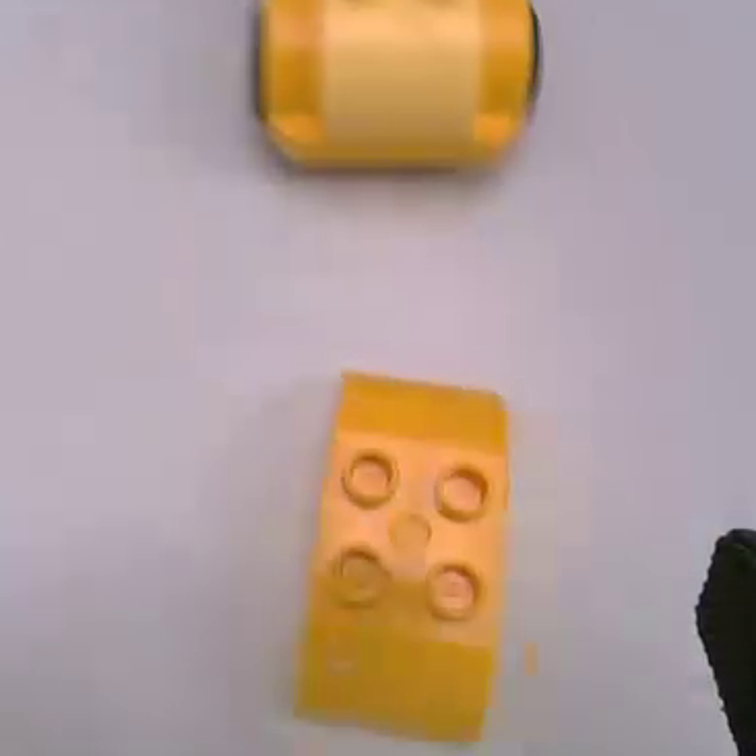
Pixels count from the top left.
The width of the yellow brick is 0.031 meters.
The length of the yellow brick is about 0.059 meters.
